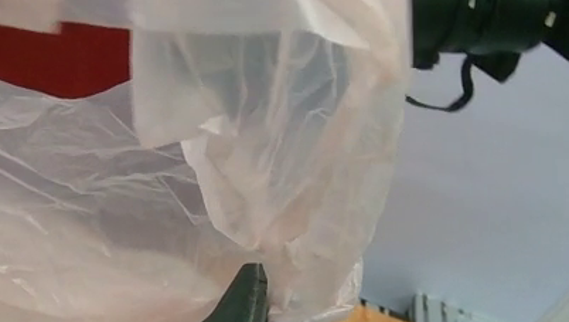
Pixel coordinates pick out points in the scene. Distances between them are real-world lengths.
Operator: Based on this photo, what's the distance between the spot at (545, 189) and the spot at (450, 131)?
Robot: 15.3 centimeters
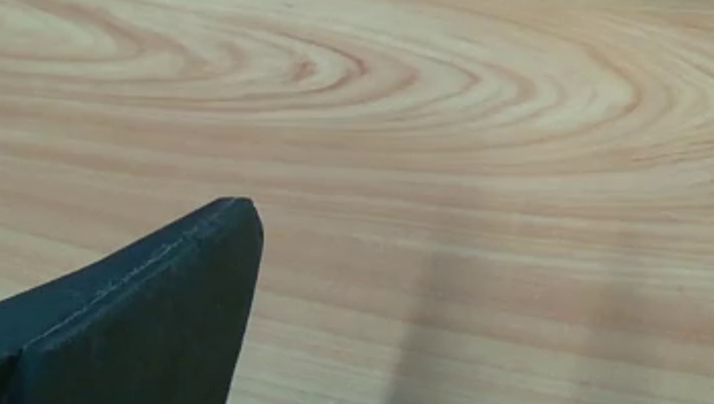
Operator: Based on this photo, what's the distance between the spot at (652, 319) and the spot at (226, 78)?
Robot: 15.3 centimeters
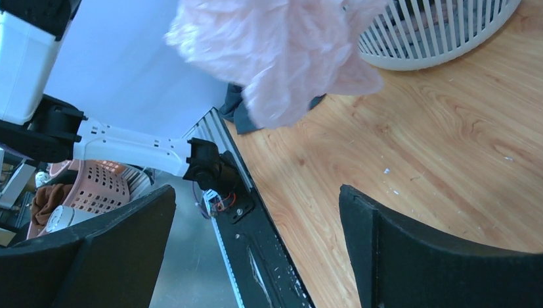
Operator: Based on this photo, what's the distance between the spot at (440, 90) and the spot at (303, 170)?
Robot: 28.1 centimeters
